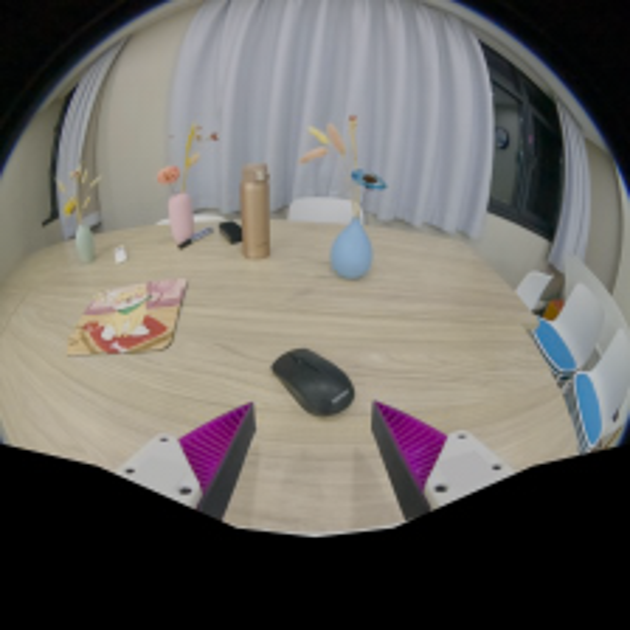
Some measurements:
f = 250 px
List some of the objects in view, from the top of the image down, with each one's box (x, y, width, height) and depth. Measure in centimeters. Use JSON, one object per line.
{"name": "brown bottle", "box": [239, 163, 31, 96], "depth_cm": 44.6}
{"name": "artificial flower", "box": [352, 169, 36, 19], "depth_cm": 37.6}
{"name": "pink vase", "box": [169, 194, 25, 51], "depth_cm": 56.1}
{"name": "white chair", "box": [287, 197, 65, 28], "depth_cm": 107.5}
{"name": "blue vase", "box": [332, 217, 39, 61], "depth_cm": 45.0}
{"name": "small black object", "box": [219, 222, 23, 23], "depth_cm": 61.1}
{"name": "colorful illustrated mouse pad", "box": [68, 278, 118, 76], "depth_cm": 35.6}
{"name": "black computer mouse", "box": [273, 349, 81, 67], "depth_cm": 26.2}
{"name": "small white object", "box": [425, 430, 90, 79], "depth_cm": 7.0}
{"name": "small white object", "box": [115, 433, 87, 73], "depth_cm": 7.0}

